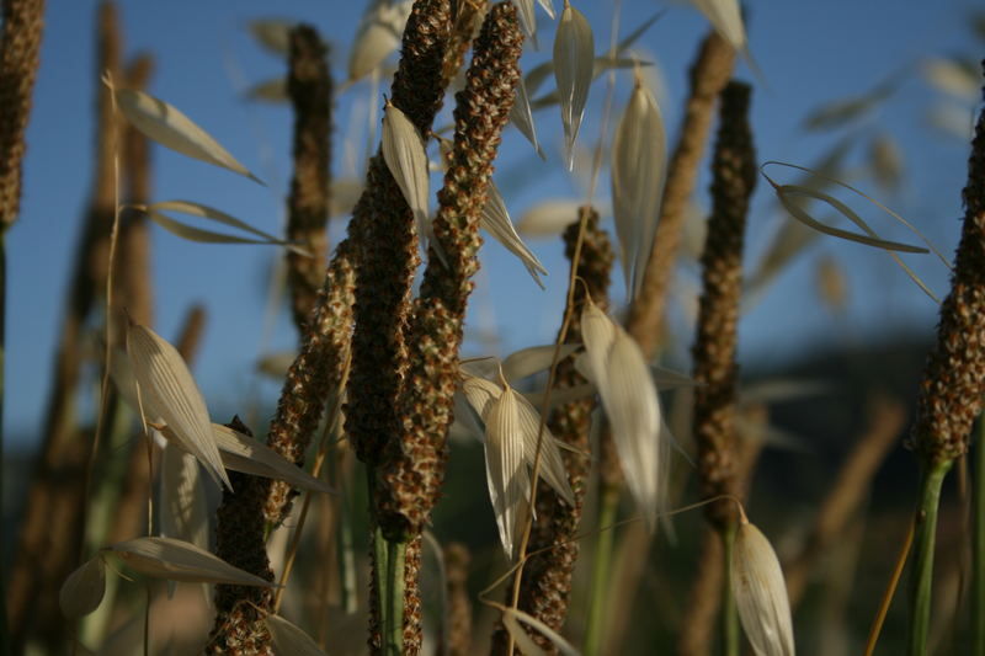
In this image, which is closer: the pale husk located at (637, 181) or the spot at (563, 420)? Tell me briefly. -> The pale husk located at (637, 181), it seems.
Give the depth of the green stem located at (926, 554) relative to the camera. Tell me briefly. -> About 15.7 centimetres from the camera.
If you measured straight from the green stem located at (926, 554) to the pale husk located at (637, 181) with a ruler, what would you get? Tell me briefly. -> Close to 5.2 centimetres.
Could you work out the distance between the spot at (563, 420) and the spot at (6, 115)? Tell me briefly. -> About 8.6 centimetres, straight-line.
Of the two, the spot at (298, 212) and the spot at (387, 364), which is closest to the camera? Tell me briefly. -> The spot at (387, 364) is closer to the camera.
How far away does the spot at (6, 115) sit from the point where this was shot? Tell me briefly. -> The depth is 19.1 centimetres.
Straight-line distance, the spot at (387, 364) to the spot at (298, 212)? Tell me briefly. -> 7.5 centimetres
